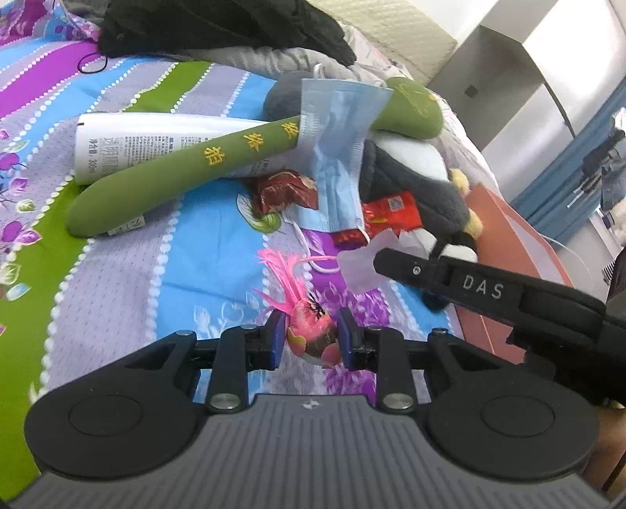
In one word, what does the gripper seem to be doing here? Grasping
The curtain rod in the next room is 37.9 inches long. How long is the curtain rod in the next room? The curtain rod in the next room is 37.9 inches long.
depth of the striped bedspread at (117, 274) approximately 15.7 centimeters
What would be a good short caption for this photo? Gripper over a cluttered bed
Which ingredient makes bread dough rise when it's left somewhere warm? Yeast
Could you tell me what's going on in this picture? A black gripper reaches toward a small pink object on a colourful striped bed cluttered with a face mask, a long green plush-like item, a white cylinder and other things.
Need depth of the point at (129, 145) from the camera. approximately 17.9 centimeters
How far does the camera sit from the point at (331, 31)? approximately 70.5 centimeters
Find the depth of the point at (481, 149). approximately 170.2 centimeters
